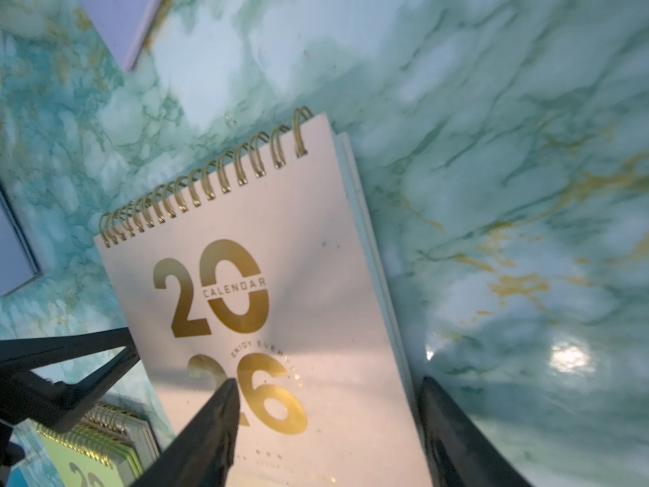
Should the hand be moved left or right to match up with the yellow calendar at column 93, row 464?
a: right
b: left
b: left
if the hand moves 71 mm straight ahead, does it still fall short of the yellow calendar at column 93, row 464
a: No
b: Yes
a: No
vertical gripper-frame offset to the yellow calendar at column 93, row 464?
a: up by 136 mm
b: down by 136 mm
b: down by 136 mm
To get my fingers lined up with the peach calendar at column 295, row 274, which way and how far do I move sideways in mm?
left by 10 mm
how about the peach calendar at column 295, row 274, up or down from the gripper's centerline in the gripper cam?
a: down
b: up
b: up
